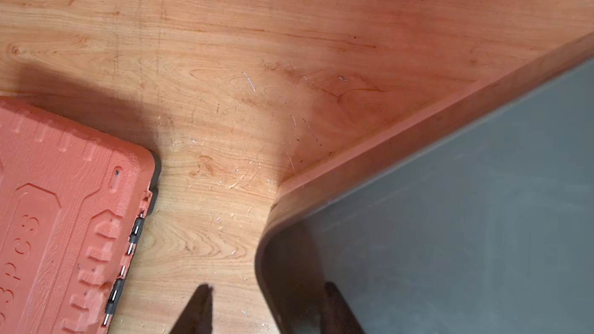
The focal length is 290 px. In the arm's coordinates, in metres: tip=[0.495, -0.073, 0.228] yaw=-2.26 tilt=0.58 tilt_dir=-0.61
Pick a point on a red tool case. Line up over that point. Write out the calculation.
Red tool case: at (1, 319)
Where the gripper would land: (264, 299)
Gap right in the picture ≈ -0.249 m
Gap up in the picture ≈ -0.085 m
Picture right, in the arm's axes = (cos(yaw), sin(yaw)) = (cos(-2.26), sin(-2.26)) = (-0.636, -0.772)
Picture up, in the arm's axes = (-sin(yaw), cos(yaw)) = (0.772, -0.636)
Move = gap right × picture right + gap up × picture up = -0.249 × (-0.636, -0.772) + (-0.085) × (0.772, -0.636) = (0.093, 0.246) m
New position = tip + move = (0.495, -0.073) + (0.093, 0.246) = (0.588, 0.173) m
Length of the move = √(0.093² + 0.246²) = 0.263 m
Lined up to begin with (within 0.02 m)? 0.263 ≥ 0.02, so no
